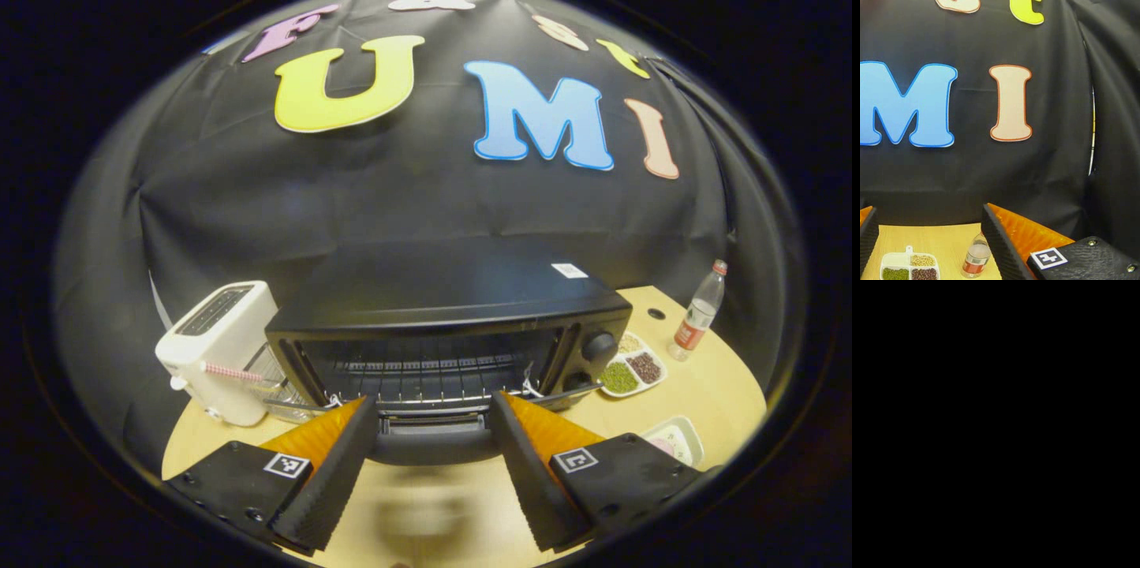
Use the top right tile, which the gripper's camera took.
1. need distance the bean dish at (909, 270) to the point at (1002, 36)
Around 39.2 inches, point to point.
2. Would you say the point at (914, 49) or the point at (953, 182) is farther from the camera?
That would be the point at (953, 182).
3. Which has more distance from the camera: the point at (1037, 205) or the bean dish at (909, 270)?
Probably the point at (1037, 205).
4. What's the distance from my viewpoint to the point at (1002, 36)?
Roughly 30.7 inches.
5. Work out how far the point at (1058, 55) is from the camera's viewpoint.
Close to 36.8 inches.
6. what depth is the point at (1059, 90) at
36.7 inches, roughly.
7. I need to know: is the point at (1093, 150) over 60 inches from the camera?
no
